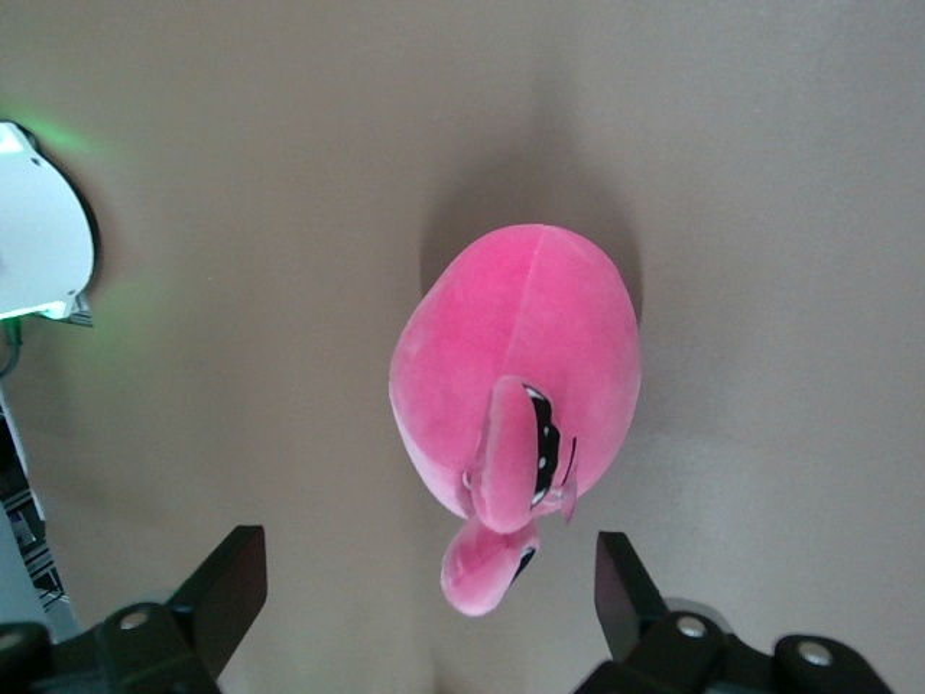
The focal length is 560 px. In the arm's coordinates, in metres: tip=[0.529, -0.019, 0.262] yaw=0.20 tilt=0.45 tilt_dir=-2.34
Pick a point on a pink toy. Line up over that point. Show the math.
Pink toy: at (515, 372)
Spot straight below the gripper: (505, 452)
Gap right in the picture ~ -0.009 m
Gap up in the picture ~ 0.018 m
Picture right, in the arm's axes = (cos(yaw), sin(yaw)) = (cos(0.20), sin(0.20)) = (0.980, 0.199)
Picture up, in the arm's axes = (-sin(yaw), cos(yaw)) = (-0.199, 0.980)
Move = gap right * picture right + gap up * picture up = -0.009 * (0.980, 0.199) + 0.018 * (-0.199, 0.980) = (-0.012, 0.016) m
Goal = tip + move = (0.529, -0.019) + (-0.012, 0.016) = (0.517, -0.003) m
Distance to move = sqrt((-0.012)**2 + 0.016**2) = 0.02000 m
Lined up to begin with (within 0.02 m)? 0.02000 >= 0.02, so no
